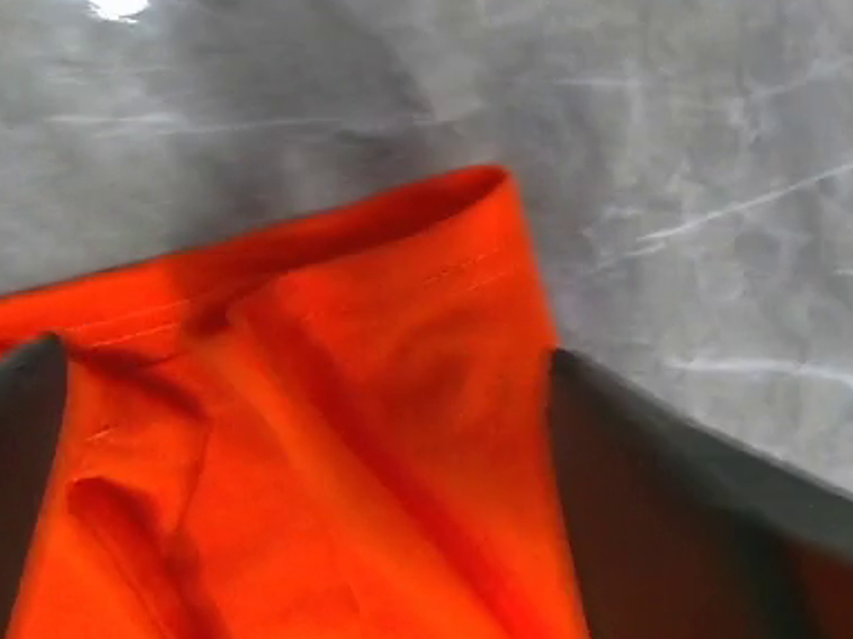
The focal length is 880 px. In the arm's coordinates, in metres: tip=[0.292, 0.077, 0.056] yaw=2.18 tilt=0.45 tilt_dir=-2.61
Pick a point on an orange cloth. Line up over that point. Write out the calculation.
Orange cloth: at (300, 584)
Where the gripper would land: (304, 266)
Gap right in the image ≈ -0.002 m
Gap up in the image ≈ -0.095 m
Image right, in the arm's axes = (cos(yaw), sin(yaw)) = (cos(2.18), sin(2.18)) = (-0.572, 0.820)
Image up, in the arm's axes = (-sin(yaw), cos(yaw)) = (-0.820, -0.572)
Move = gap right × image right + gap up × image up = -0.002 × (-0.572, 0.820) + (-0.095) × (-0.820, -0.572) = (0.079, 0.053) m
New position = tip + move = (0.292, 0.077) + (0.079, 0.053) = (0.371, 0.130) m
Distance to move = √(0.079² + 0.053²) = 0.095 m
Lined up before the move (within 0.02 m)? 0.095 ≥ 0.02, so no
